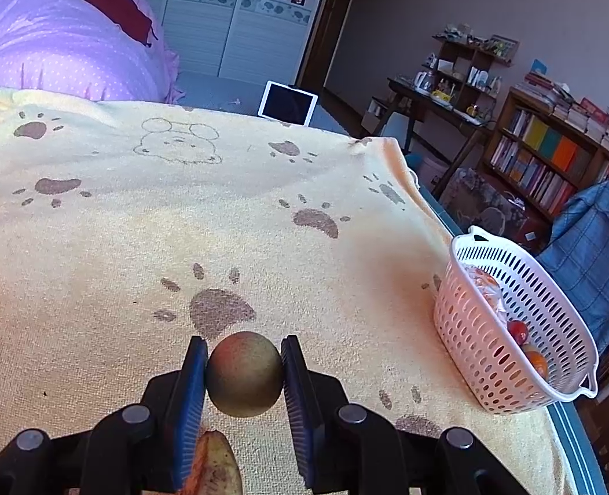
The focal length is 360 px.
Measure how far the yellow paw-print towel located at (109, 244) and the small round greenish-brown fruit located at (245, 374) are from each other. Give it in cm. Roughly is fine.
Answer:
17 centimeters.
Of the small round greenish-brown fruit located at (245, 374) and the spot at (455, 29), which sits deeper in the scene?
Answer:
The spot at (455, 29).
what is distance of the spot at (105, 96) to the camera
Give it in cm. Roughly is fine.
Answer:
79 centimeters.
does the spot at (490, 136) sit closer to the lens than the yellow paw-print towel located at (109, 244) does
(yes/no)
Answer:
No.
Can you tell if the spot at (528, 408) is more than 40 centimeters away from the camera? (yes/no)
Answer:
No.
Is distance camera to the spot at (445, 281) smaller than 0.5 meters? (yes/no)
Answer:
Yes.
